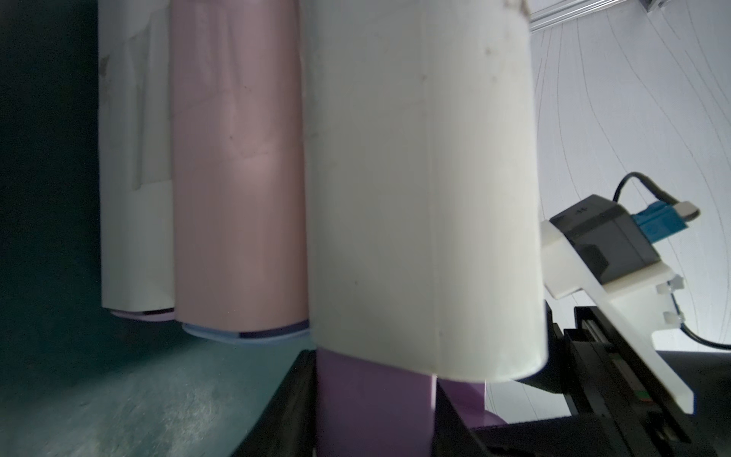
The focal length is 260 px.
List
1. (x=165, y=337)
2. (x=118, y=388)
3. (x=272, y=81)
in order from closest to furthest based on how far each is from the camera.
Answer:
(x=272, y=81) → (x=118, y=388) → (x=165, y=337)

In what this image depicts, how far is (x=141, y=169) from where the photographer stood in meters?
0.111

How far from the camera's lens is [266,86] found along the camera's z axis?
0.271 feet

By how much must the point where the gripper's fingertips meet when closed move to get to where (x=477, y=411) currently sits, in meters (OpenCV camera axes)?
(0.102, 0.105, 0.131)

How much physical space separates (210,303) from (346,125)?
7.1 cm

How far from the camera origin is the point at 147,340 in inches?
6.49

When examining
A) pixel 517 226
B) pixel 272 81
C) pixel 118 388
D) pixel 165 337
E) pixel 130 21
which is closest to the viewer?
pixel 517 226

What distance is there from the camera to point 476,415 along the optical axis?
22.5 cm

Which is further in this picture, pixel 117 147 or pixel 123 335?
pixel 123 335

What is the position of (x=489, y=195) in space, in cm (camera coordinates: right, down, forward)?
(2.8, -0.6, 5.7)

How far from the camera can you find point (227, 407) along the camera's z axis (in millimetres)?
208

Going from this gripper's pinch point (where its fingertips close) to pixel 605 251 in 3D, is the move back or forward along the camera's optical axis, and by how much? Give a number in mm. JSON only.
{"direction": "forward", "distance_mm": 28}

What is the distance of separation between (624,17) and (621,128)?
0.224 m

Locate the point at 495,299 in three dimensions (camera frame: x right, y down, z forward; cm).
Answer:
(3.0, 1.6, 5.7)

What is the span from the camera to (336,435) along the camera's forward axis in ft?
0.229

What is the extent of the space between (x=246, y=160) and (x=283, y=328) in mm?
54

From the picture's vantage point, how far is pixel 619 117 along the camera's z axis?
552 mm

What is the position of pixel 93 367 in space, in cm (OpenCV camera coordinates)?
(-15.0, 7.5, 14.2)

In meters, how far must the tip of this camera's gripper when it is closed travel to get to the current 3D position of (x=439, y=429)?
0.039

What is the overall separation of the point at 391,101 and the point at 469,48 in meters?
0.019

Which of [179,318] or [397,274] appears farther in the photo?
[179,318]

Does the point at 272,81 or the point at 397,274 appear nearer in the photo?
the point at 397,274

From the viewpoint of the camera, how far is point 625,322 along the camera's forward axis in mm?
116

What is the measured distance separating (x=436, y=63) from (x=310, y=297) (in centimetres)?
6.7

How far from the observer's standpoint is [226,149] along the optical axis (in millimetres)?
83

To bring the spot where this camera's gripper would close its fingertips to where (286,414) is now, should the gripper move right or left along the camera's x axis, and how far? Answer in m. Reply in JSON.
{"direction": "left", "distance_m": 0.019}

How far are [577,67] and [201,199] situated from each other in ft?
2.675
